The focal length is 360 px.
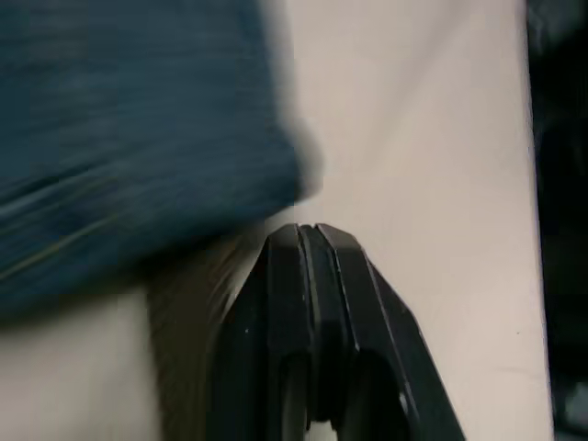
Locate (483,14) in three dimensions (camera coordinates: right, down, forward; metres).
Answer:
(0.084, -0.090, 0.155)

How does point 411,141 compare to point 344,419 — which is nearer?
point 344,419

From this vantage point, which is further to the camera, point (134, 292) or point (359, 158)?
point (359, 158)

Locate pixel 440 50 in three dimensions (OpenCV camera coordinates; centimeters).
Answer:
(5.9, -6.7, 14.2)

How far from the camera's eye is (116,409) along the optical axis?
0.083 m

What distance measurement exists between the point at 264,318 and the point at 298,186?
0.038 metres

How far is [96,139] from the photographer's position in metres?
0.070

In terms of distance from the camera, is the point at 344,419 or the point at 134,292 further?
the point at 134,292

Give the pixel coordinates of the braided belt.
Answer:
(184,304)

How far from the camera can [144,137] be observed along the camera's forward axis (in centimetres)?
7.3

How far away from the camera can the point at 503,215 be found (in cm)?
13.7

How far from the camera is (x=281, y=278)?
0.065m

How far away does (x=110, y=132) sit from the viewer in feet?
0.234

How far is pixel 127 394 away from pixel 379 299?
0.210 ft

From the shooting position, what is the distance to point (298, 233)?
8.1cm

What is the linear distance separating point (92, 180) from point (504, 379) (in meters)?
0.138

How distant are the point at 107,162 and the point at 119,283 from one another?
0.107 ft

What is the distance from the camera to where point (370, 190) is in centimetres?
11.7
